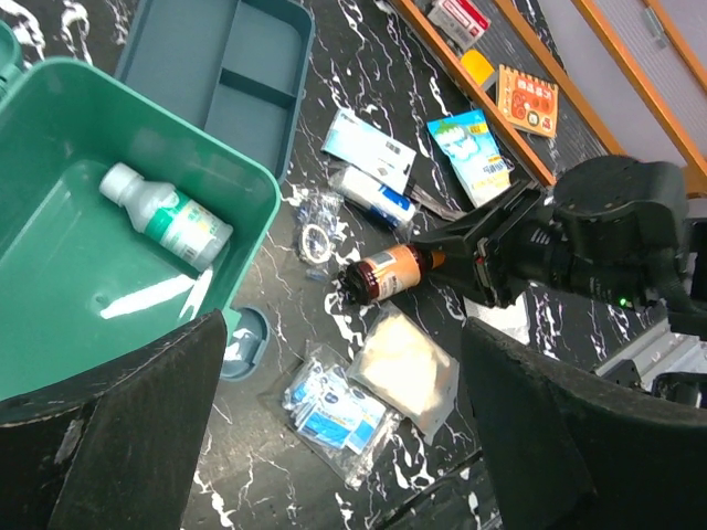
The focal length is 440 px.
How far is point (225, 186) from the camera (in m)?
0.315
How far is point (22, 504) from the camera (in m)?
0.061
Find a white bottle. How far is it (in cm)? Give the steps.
Position in the image: (162, 214)
Endpoints: (106, 173), (218, 252)
Size in the image = sqrt((218 - 106)**2 + (252 - 173)**2) = 137 px
True size ~ 10.0 cm
Distance from the camera = focal length * true size / size in the image = 440 * 10.0 / 137 = 32.1 cm
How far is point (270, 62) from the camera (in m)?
0.444
